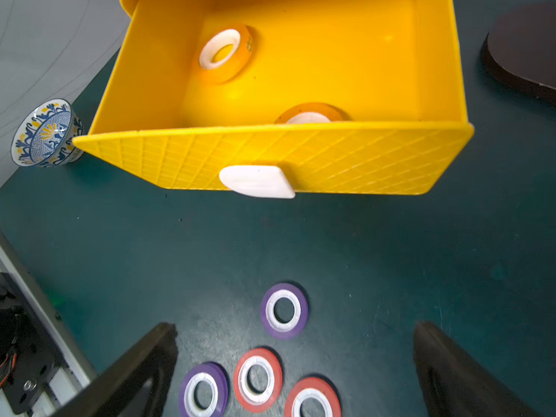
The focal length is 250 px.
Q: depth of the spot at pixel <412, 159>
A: ~108 millimetres
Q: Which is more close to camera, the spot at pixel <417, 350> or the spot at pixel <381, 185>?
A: The spot at pixel <417, 350>
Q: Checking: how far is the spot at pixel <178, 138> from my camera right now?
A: ~117 millimetres
